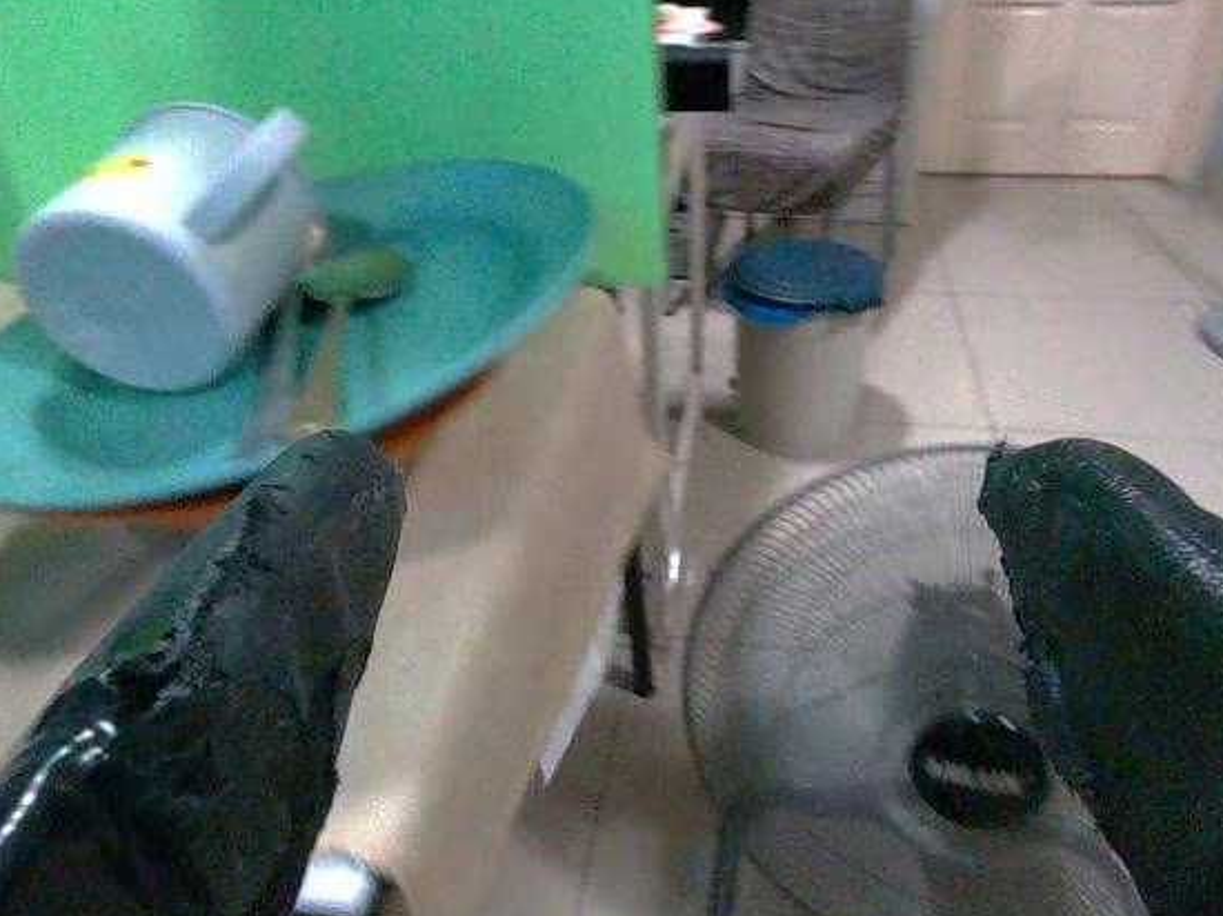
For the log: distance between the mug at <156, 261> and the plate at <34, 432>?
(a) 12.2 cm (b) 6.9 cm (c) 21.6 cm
(b)

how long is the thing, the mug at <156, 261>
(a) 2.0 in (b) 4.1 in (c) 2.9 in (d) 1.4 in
(b)

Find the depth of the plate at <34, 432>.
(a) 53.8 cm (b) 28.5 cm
(b)

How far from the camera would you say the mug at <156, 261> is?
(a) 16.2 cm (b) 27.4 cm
(b)

